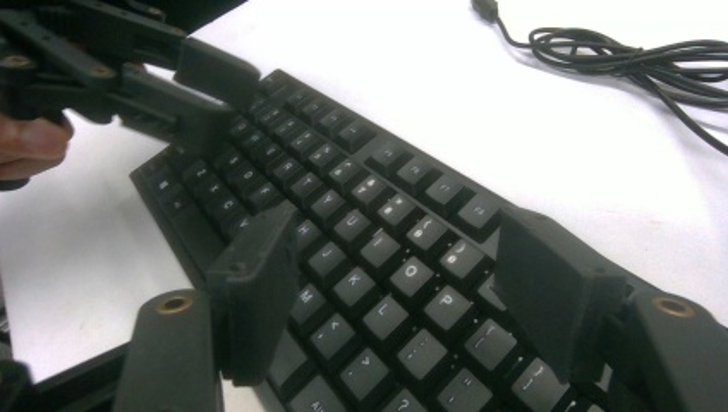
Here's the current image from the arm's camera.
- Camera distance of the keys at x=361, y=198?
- ~18 centimetres
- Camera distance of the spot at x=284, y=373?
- ~14 centimetres
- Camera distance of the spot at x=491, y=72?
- ~25 centimetres
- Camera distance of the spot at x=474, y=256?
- ~15 centimetres
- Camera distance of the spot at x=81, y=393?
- ~6 centimetres
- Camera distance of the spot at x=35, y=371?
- ~19 centimetres
